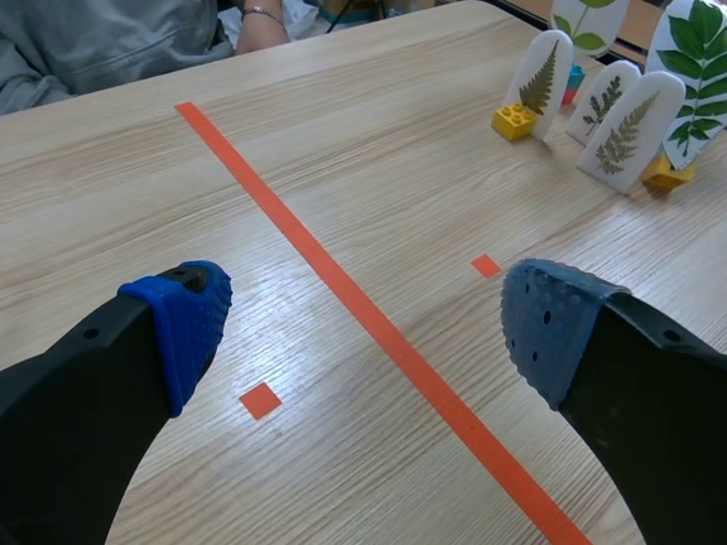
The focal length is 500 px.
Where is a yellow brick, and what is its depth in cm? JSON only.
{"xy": [513, 120], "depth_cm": 52.8}
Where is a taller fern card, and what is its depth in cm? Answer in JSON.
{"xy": [689, 44], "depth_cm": 42.4}
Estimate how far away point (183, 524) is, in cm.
27.1
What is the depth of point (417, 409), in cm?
32.8
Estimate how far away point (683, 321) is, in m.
0.398
